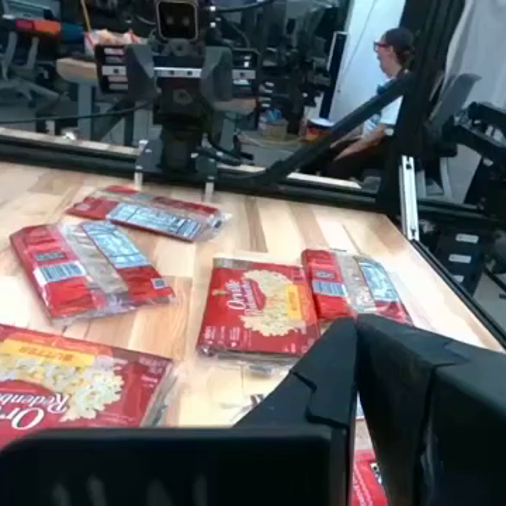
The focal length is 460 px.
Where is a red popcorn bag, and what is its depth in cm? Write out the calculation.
Location: (190, 222)
Opposite edges: (85, 198), (219, 228)
Apparent span = sqrt((219 - 85)^2 + (228 - 198)^2) = 137 px
Physical span: about 17.6 cm
Depth = focal length * physical span / apparent span = 460 * 17.6 / 137 = 59.1 cm
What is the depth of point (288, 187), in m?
0.762
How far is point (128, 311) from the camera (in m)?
0.395
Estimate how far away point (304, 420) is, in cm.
6.1
